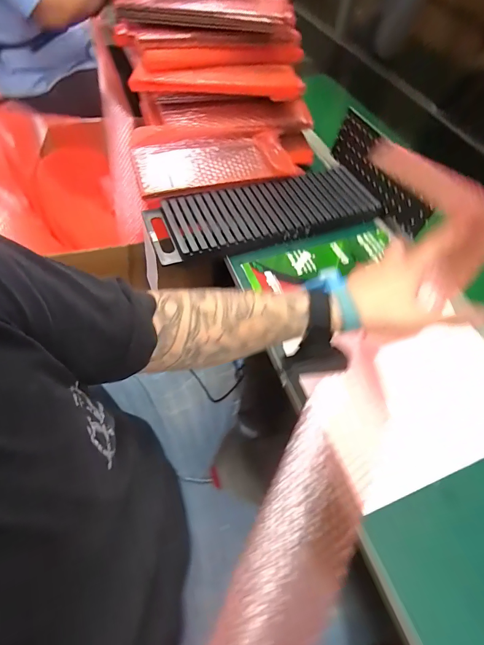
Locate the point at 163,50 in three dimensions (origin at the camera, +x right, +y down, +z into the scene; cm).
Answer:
(-13.7, -47.6, 59.8)

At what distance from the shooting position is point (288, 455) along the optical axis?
14.53 inches

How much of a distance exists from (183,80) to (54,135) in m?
0.660

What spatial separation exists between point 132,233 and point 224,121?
48.6 centimetres

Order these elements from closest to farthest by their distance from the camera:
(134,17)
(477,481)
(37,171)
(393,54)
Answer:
1. (477,481)
2. (134,17)
3. (37,171)
4. (393,54)

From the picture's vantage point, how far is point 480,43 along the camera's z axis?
3.674ft

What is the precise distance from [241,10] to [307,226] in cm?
38.1

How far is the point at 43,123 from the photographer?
1014mm

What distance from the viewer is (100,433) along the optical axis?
0.250 meters

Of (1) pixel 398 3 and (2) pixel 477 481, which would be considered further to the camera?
(1) pixel 398 3

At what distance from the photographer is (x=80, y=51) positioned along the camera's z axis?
3.874 ft

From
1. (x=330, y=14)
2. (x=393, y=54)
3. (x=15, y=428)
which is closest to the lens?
(x=15, y=428)

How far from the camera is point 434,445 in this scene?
42.2 centimetres

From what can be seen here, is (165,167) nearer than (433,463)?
No

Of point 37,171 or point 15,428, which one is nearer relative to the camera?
point 15,428

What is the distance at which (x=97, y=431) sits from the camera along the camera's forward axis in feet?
0.807

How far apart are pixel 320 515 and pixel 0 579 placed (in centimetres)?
28.0

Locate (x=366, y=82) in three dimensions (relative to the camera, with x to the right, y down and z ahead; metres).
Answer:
(0.417, -0.805, 1.144)

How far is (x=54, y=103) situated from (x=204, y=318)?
1.325 metres

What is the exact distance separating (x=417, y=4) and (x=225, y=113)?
925 millimetres

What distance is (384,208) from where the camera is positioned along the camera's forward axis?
0.639 m

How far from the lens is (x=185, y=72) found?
1.970ft

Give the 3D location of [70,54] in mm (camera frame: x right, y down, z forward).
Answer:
(-582, -912, 1162)
